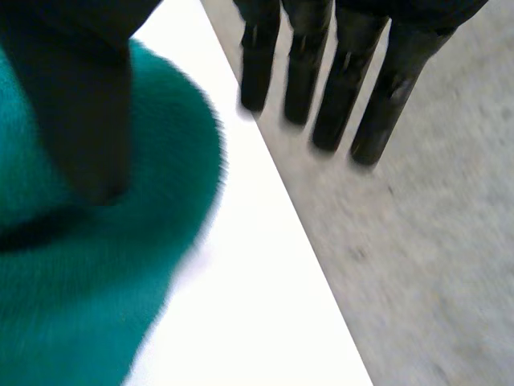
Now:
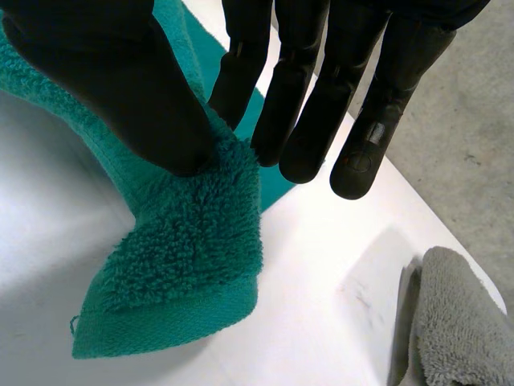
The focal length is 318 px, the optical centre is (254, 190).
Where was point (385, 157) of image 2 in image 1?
[349, 333]
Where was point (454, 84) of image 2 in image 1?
[437, 286]
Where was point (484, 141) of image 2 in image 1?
[458, 360]
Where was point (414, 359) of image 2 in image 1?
out of view
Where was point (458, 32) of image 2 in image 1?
[452, 236]
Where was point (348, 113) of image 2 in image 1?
[321, 270]
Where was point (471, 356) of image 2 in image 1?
out of view
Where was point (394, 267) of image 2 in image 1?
out of view
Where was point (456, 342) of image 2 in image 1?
out of view
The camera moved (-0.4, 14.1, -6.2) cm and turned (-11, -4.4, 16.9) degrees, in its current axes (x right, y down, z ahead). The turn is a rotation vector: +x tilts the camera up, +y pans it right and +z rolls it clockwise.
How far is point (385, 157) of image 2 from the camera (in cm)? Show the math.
Match in image 1: (349, 333)
Lens distortion: small
Corrected for the turn = (349, 333) rotated by (11, 4.4, -16.9) degrees = (398, 233)
Parallax in y = 233 - 157 = 76 px
Pixels from centre = 233 - 190 = 43 px
Depth = (focal length * move down - pixels from centre * move ahead) / parallax = (318 * 14.1 - 43 * (-6.2)) / 76 = (4483.8 - (-266.6)) / 76 = 4750.4 / 76 = 62.5 cm
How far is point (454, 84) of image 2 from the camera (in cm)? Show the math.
Match in image 1: (437, 286)
Lens distortion: small
Corrected for the turn = (437, 286) rotated by (11, 4.4, -16.9) degrees = (478, 165)
Parallax in y = 165 - 84 = 81 px
Pixels from centre = 165 - 190 = -25 px
Depth = (focal length * move down - pixels from centre * move ahead) / parallax = (318 * 14.1 - (-25) * (-6.2)) / 81 = (4483.8 - 155) / 81 = 4328.8 / 81 = 53.4 cm
